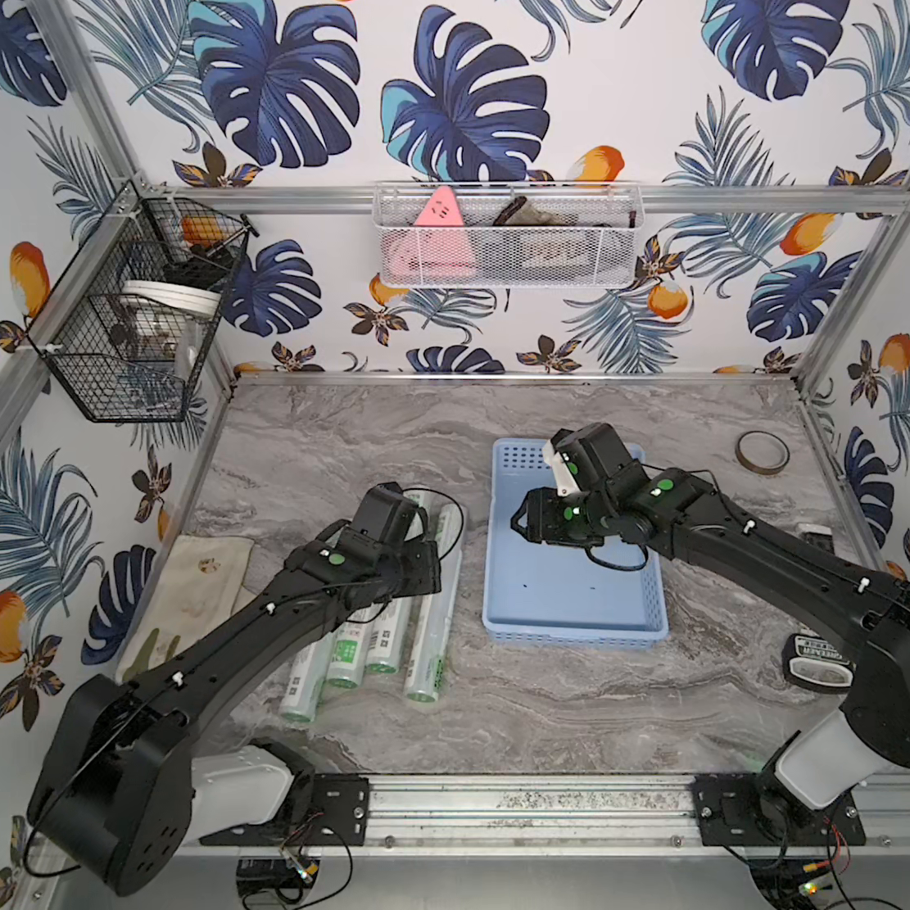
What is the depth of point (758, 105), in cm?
85.9
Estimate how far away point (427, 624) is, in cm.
87.5
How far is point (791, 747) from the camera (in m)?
0.658
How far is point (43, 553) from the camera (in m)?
0.765
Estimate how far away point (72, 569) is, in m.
0.819
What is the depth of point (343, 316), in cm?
116.8
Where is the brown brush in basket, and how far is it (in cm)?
(518, 212), 92.3 cm
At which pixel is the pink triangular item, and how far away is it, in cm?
(442, 207), 90.0 cm
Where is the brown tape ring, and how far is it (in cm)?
(752, 465), 110.2 cm
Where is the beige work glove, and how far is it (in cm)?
(200, 576), 96.6 cm
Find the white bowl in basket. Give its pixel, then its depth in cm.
(190, 297), 81.6 cm
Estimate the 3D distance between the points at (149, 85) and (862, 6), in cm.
94.2
